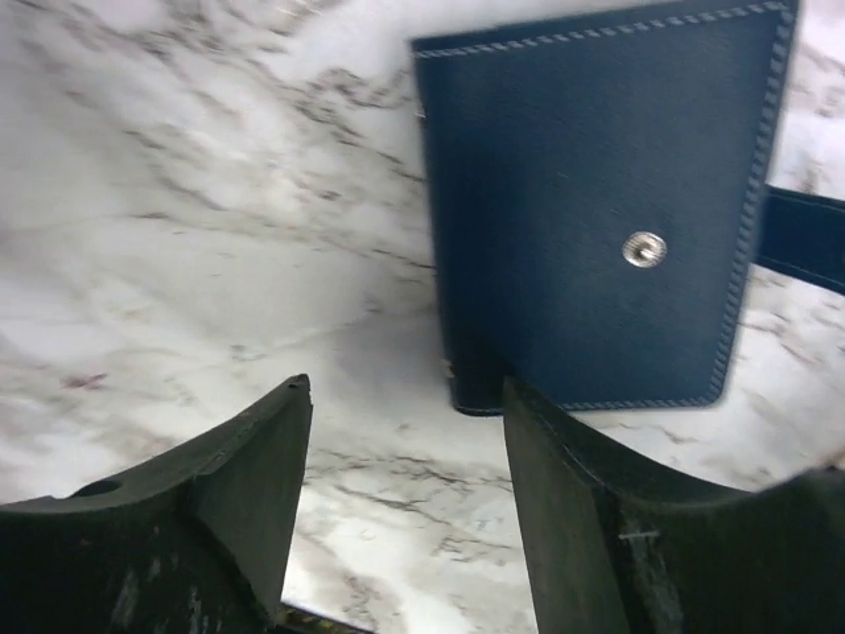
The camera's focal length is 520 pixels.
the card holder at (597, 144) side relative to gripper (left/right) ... right
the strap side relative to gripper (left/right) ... right
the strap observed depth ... 12 cm
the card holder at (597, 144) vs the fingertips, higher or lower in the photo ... higher
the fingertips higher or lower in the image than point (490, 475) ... higher
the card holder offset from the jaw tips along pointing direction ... 2 cm
